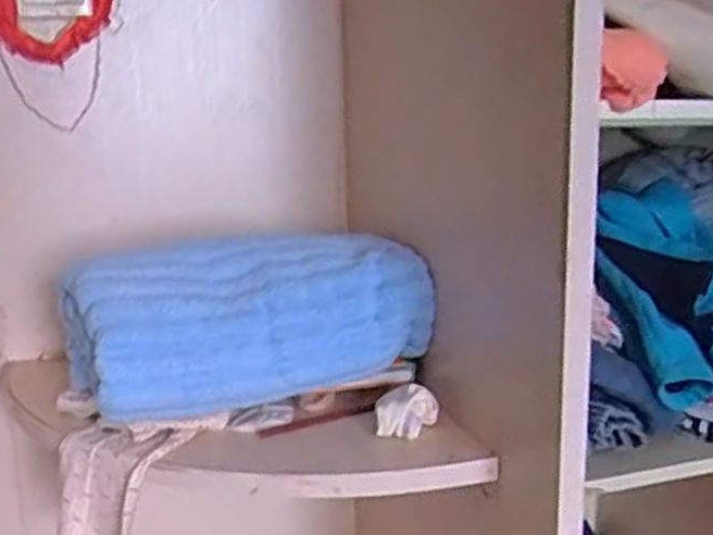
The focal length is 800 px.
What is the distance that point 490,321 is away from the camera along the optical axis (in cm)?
90.4

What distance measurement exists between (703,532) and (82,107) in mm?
1142

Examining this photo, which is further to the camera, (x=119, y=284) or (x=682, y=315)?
(x=682, y=315)

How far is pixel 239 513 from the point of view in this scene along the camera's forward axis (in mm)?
1219

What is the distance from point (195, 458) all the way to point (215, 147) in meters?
0.447

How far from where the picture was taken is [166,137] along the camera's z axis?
106.0cm

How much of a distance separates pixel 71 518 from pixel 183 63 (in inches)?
22.29

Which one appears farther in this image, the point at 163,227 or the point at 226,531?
the point at 226,531

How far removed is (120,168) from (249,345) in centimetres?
37.1

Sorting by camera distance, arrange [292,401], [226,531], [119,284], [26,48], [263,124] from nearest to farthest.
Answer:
[119,284] → [292,401] → [26,48] → [263,124] → [226,531]

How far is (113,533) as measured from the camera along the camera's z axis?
2.743 ft

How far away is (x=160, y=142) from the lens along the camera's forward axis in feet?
3.466

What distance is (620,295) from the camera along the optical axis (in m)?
0.958

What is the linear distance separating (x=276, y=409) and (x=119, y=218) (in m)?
0.357

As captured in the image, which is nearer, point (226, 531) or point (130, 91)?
point (130, 91)

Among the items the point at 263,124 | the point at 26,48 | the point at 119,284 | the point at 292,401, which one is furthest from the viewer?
the point at 263,124

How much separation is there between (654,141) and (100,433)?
989mm

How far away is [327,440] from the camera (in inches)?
32.22

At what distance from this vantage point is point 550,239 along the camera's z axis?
2.591ft

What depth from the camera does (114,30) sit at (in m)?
0.999

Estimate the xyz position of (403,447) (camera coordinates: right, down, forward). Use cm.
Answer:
(4.8, 18.2, 81.0)

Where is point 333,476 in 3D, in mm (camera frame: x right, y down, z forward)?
(-22, 196, 749)

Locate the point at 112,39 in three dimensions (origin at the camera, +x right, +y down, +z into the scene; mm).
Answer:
(-305, -284, 1001)
